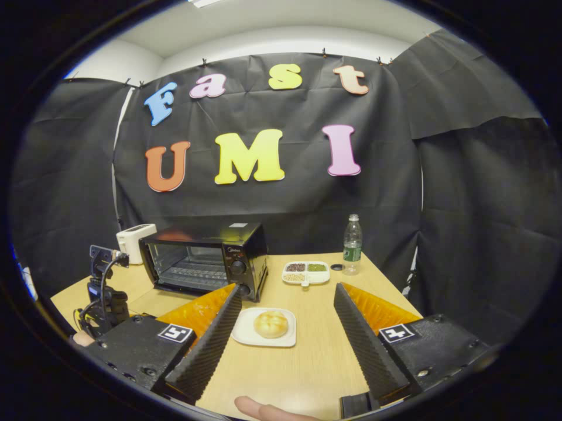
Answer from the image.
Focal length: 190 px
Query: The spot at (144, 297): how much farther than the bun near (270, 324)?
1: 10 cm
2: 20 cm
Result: 1
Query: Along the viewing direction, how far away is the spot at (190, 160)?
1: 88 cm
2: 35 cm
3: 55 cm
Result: 1
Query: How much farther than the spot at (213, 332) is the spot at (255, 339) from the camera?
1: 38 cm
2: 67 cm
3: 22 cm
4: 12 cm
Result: 3
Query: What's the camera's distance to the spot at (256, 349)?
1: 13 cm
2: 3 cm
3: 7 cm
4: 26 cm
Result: 4
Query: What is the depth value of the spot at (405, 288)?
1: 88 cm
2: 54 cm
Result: 1
